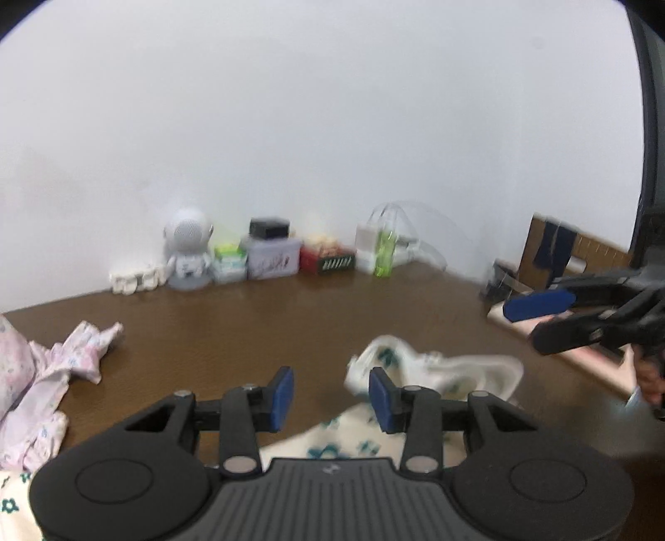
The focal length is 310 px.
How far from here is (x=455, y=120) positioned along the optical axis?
0.78 m

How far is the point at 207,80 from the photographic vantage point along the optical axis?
0.42m

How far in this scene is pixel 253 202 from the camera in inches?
22.13

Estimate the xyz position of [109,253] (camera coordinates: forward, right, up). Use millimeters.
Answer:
(431, -393, 76)

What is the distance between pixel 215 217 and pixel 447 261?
2.401 feet

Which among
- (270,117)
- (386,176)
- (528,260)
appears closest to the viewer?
(270,117)

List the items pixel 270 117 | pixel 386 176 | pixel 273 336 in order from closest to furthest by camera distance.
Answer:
pixel 273 336
pixel 270 117
pixel 386 176

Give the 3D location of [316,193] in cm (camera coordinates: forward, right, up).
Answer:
(63.2, -4.3, 21.9)

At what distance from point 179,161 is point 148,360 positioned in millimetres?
354

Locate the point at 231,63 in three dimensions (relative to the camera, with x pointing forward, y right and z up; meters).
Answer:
(0.426, -0.191, 0.427)

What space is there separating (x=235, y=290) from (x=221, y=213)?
16.1 cm

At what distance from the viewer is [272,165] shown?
555mm

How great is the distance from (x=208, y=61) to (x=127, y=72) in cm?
15.0

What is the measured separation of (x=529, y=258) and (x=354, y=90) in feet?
2.50

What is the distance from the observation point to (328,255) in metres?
0.58

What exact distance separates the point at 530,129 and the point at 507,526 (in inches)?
49.76

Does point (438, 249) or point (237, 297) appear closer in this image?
point (237, 297)

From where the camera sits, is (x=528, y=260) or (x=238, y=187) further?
(x=528, y=260)

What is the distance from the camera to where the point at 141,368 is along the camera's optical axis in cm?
27.1

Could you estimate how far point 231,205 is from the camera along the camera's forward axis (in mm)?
540

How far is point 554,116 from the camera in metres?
0.78

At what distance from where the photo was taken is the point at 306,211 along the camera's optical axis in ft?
2.08

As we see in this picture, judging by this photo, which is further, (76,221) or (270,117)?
(270,117)
